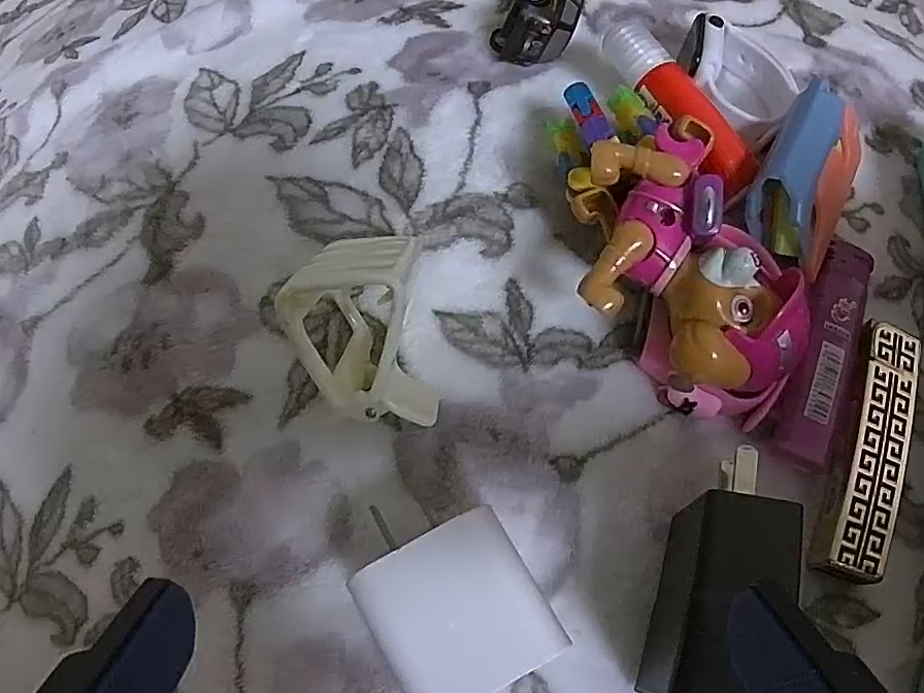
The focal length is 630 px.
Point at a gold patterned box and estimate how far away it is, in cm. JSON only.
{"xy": [863, 497], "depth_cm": 15.1}
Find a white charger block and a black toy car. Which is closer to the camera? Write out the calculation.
White charger block: pixel (457, 614), depth ≈ 14.3 cm
Black toy car: pixel (542, 13), depth ≈ 20.1 cm
Depths: 14.3 < 20.1
Closer: white charger block
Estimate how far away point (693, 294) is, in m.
0.153
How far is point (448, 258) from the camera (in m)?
0.202
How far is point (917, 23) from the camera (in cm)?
22.6
